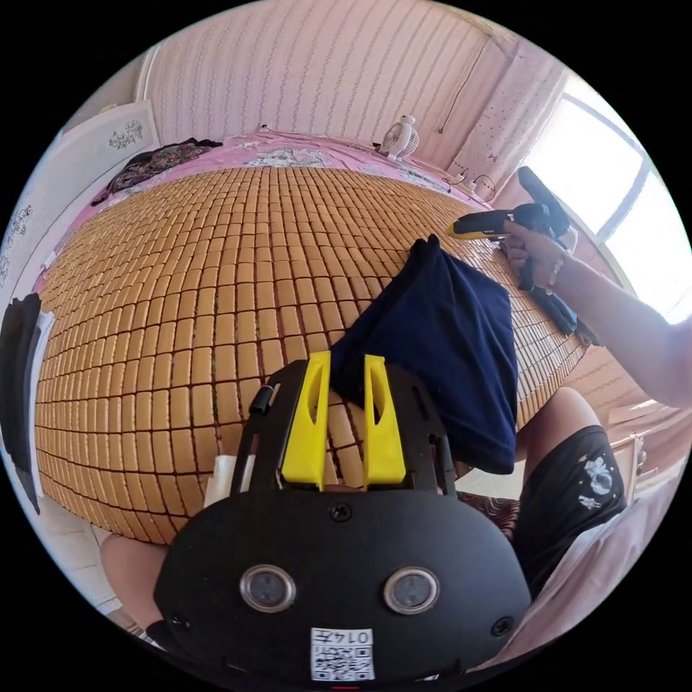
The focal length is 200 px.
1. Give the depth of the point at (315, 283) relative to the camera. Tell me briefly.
9.4 inches or so.
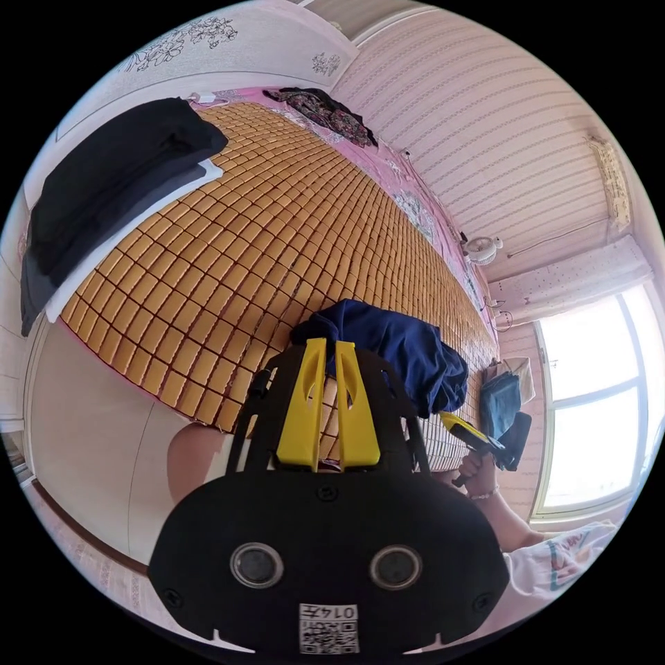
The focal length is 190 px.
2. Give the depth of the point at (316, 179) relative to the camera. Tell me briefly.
14.9 inches or so.
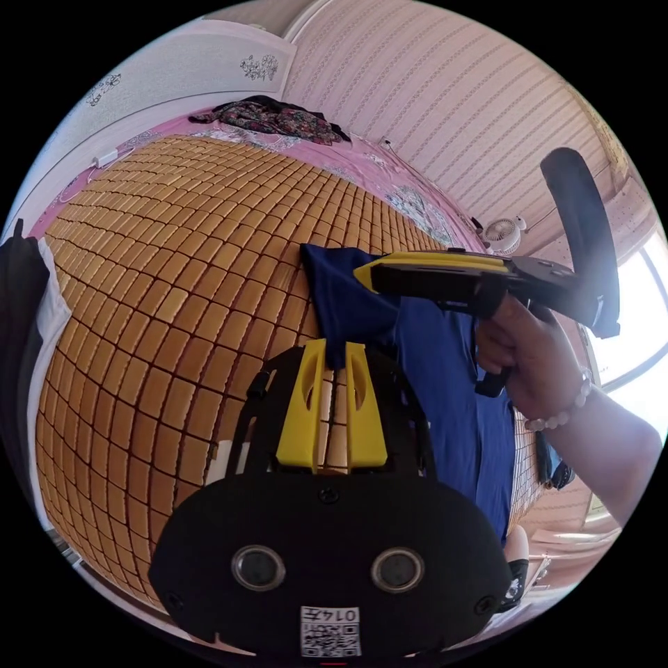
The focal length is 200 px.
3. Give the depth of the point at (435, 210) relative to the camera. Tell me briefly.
25.8 inches or so.
